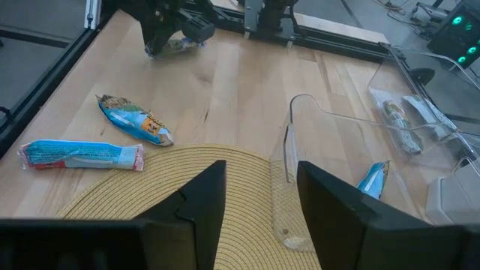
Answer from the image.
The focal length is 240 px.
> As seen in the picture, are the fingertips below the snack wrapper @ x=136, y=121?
yes
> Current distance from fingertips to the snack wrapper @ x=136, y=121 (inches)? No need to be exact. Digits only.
11
